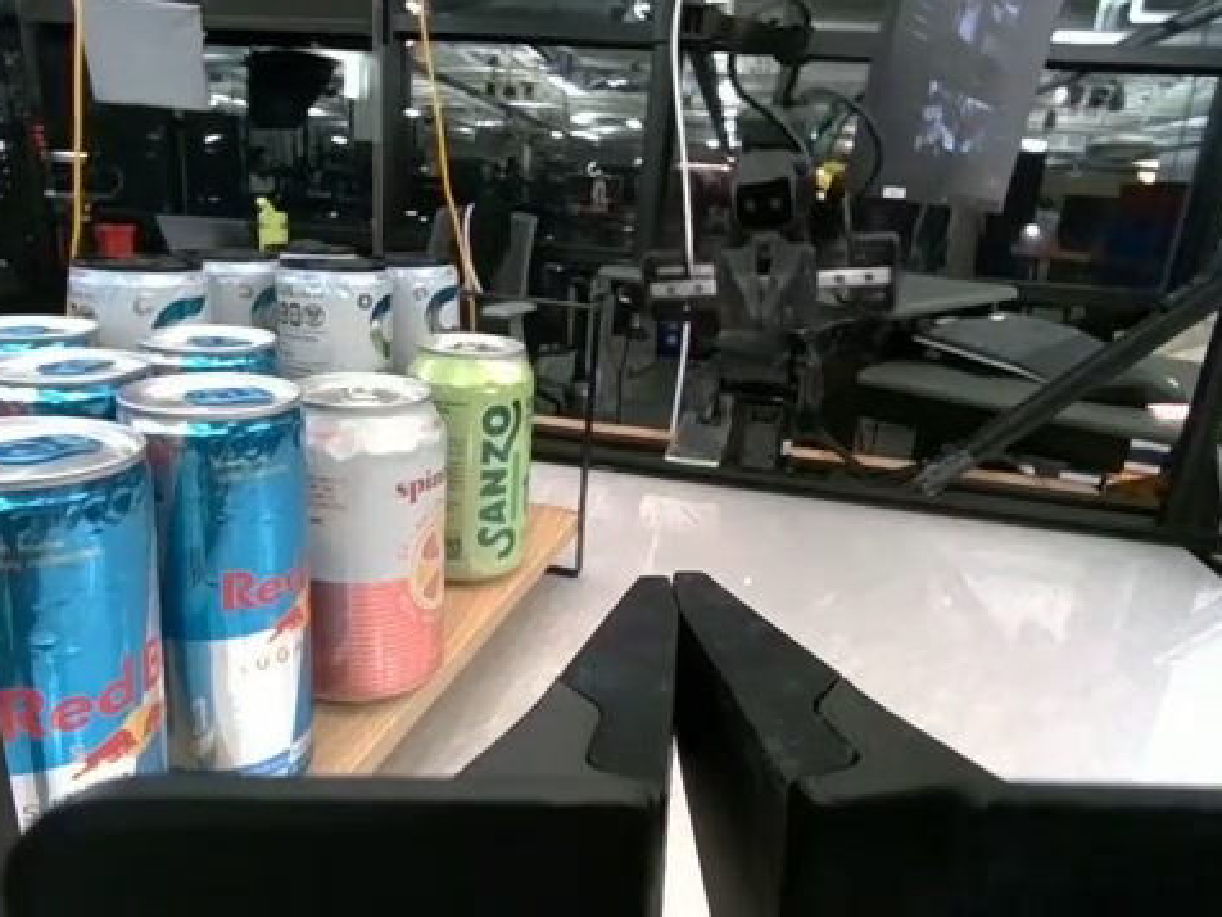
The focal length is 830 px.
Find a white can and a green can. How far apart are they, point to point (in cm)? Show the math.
White can: at (376, 430), depth ≈ 29.0 cm
Green can: at (471, 366), depth ≈ 39.5 cm
Offset across the image ≈ 4.0 cm
Depth offset = 39.5 − 29.0 = 10.5 cm
Distance = √(offset across the image² + depth offset²) = √(4.0² + 10.5²) = 11.2 cm
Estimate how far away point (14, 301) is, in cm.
212.7
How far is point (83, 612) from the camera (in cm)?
18.1
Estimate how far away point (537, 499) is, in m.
0.683
